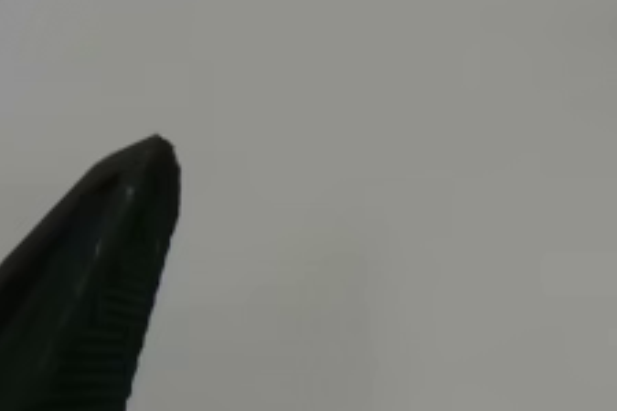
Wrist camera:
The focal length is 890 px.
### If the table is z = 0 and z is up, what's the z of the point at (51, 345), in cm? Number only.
17.2

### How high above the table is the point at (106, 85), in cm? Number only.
0.0

